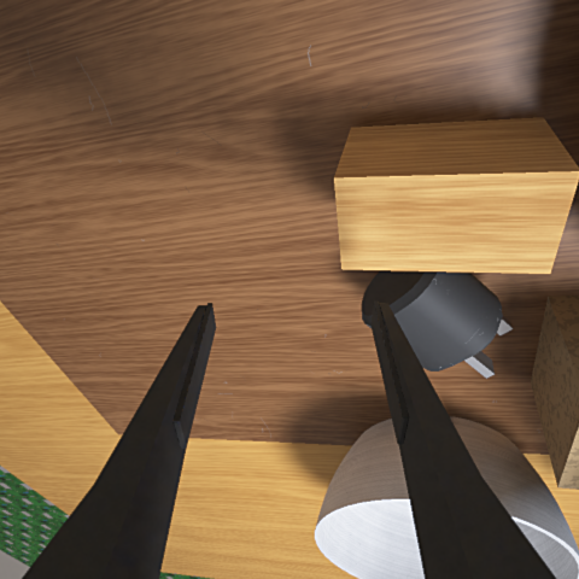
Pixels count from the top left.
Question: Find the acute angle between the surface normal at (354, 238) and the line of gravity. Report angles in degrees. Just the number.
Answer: 0

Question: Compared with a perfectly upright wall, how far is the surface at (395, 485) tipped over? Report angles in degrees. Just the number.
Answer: 4

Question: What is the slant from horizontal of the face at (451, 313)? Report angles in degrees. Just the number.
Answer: 29

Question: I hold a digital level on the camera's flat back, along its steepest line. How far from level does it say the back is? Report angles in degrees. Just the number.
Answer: 42

